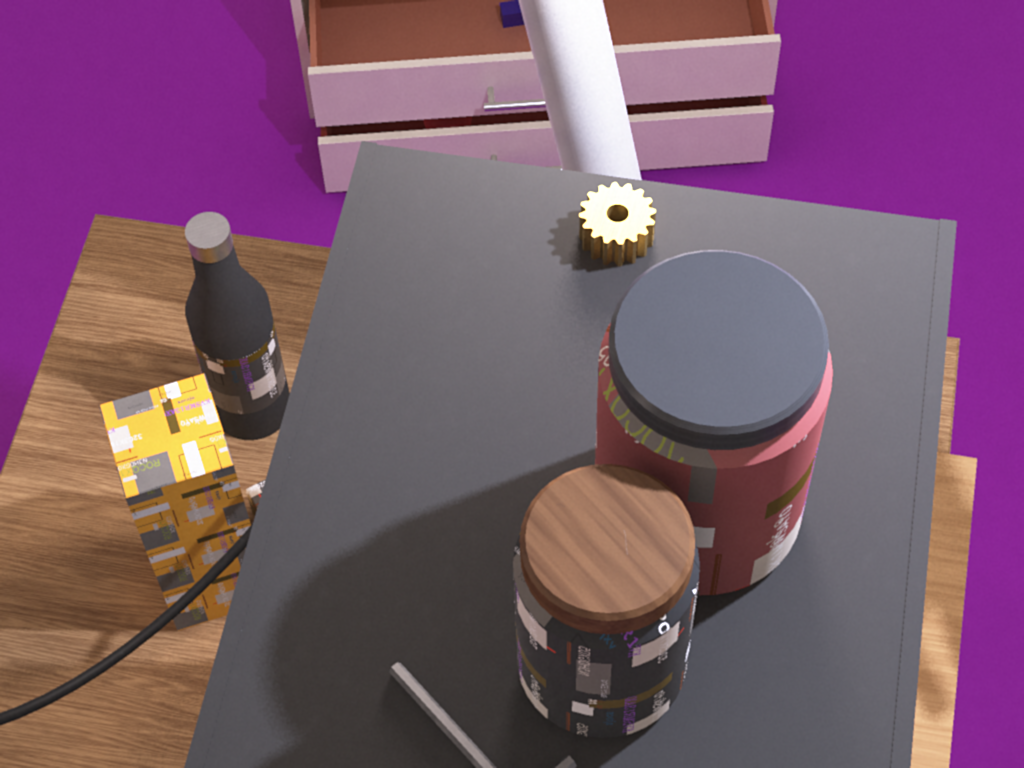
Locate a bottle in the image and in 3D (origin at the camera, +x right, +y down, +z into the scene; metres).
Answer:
(234, 334), at (-0.194, -0.035, 1.389)

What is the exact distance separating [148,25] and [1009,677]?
4.873 feet

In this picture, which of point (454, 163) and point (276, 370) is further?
point (276, 370)

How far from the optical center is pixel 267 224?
8.668 feet

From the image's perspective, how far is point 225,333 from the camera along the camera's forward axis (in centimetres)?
138.7

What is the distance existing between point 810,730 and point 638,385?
0.542 ft

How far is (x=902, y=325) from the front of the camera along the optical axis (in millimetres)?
856

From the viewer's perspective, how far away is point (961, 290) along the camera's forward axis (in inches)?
100.99

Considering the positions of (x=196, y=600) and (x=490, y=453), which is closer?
(x=490, y=453)

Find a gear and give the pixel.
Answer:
[617, 224]

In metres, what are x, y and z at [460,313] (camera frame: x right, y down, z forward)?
(-0.022, -0.031, 0.864)

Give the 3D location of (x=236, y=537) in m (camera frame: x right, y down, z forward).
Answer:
(-0.187, 0.104, 1.345)

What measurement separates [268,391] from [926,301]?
0.703 metres

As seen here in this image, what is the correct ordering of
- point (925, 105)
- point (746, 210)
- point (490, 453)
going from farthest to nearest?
point (925, 105)
point (746, 210)
point (490, 453)

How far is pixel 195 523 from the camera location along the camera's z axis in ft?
4.300

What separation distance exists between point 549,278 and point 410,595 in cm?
16.3

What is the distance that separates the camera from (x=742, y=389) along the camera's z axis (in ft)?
2.264

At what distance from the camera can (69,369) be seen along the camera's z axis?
154.6 centimetres

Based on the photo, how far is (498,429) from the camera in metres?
0.833
